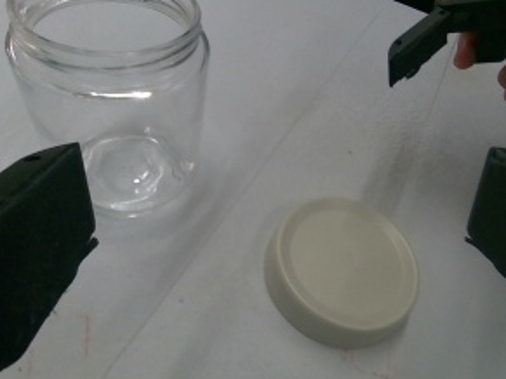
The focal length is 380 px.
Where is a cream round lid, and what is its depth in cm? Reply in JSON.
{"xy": [341, 270], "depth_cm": 19.8}
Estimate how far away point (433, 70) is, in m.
0.383
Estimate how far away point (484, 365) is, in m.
0.199
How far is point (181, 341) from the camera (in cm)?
18.0
